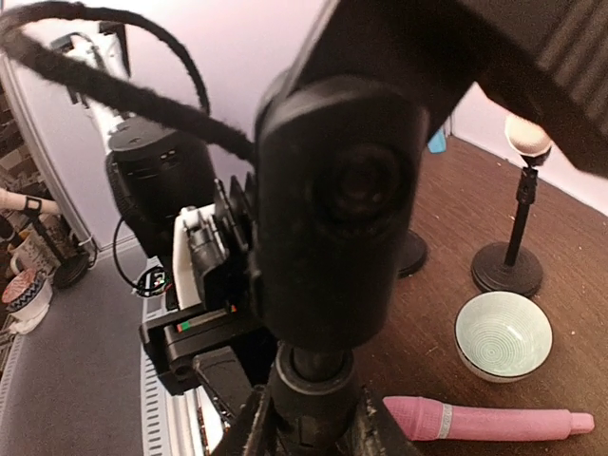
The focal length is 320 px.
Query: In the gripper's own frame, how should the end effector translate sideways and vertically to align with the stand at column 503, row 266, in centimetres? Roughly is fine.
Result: 27 centimetres right and 12 centimetres down
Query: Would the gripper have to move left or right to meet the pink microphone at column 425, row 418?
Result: right
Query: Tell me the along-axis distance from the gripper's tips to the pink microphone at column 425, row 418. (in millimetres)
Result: roughly 94 millimetres
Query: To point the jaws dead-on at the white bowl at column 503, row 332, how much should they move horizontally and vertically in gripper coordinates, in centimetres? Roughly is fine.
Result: 22 centimetres right and 15 centimetres down
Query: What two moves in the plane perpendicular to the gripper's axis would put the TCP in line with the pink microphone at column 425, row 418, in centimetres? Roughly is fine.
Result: 11 centimetres right and 18 centimetres down
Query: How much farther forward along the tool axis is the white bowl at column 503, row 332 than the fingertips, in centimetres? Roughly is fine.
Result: roughly 18 centimetres
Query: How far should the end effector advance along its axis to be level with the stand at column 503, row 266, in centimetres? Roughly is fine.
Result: roughly 28 centimetres
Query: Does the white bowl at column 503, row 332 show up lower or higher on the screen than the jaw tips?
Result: higher
